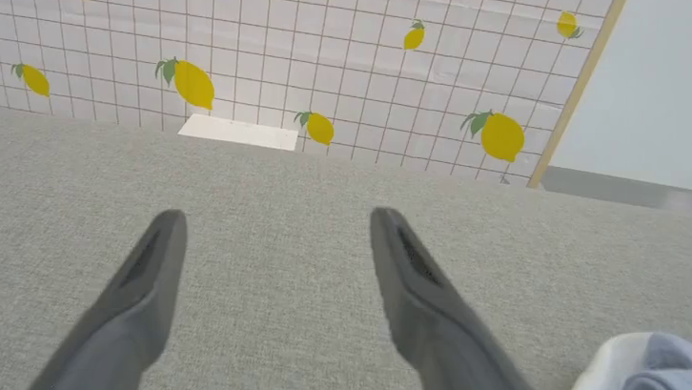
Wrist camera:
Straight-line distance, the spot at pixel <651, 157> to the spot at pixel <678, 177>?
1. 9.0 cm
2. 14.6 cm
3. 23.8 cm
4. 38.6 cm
1.

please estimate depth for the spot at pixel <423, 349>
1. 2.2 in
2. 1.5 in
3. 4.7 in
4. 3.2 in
4.

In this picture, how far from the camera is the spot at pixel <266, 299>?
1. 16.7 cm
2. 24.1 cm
2.

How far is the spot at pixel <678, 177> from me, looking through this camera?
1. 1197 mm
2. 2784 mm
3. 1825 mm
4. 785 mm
1.

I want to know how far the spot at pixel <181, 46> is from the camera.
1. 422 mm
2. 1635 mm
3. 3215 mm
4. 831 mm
4.

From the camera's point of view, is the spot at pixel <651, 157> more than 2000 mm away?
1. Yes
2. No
2.

